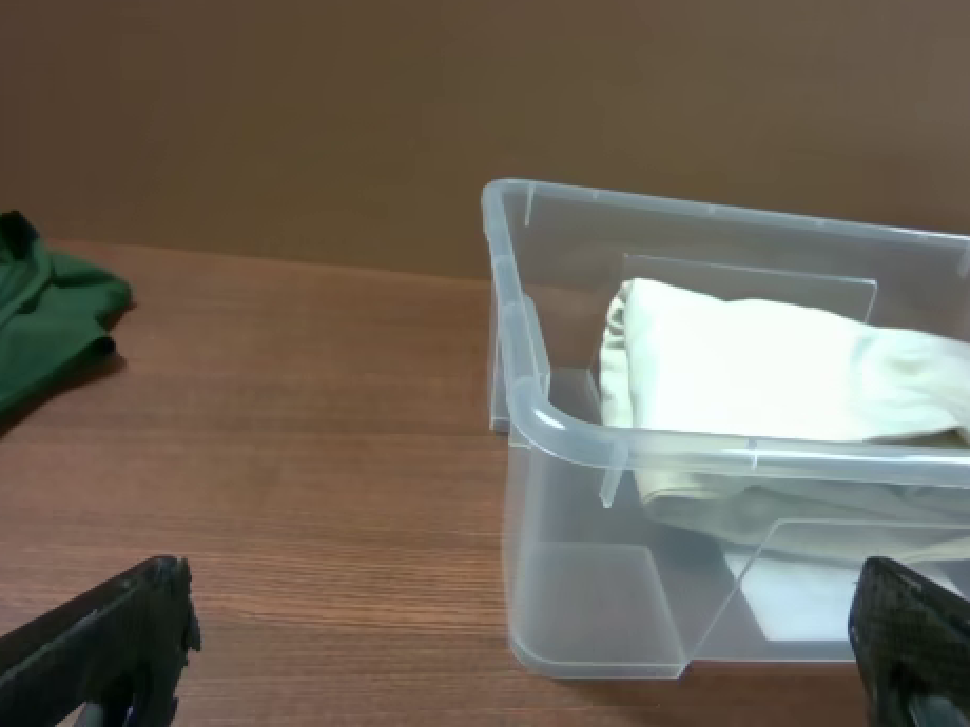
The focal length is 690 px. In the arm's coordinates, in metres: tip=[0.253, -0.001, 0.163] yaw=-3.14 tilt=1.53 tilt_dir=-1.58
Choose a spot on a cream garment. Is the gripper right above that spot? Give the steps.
Cream garment: pixel (724, 367)
Spot straight below the gripper: below the image
Gap right in the image ≈ 0.123 m
Gap up in the image ≈ 0.258 m
Image right, in the arm's axes = (cos(yaw), sin(yaw)) = (cos(-3.14), sin(-3.14)) = (-1.000, -0.002)
Image up, in the arm's axes = (-sin(yaw), cos(yaw)) = (0.002, -1.000)
Move = gap right × image right + gap up × image up = 0.123 × (-1.000, -0.002) + 0.258 × (0.002, -1.000) = (-0.122, -0.258) m
Goal = tip + move = (0.253, -0.001) + (-0.122, -0.258) = (0.131, -0.259) m
Length of the move = √((-0.122)² + (-0.258)²) = 0.285 m
Lined up (within 0.02 m)? 0.285 ≥ 0.02, so no
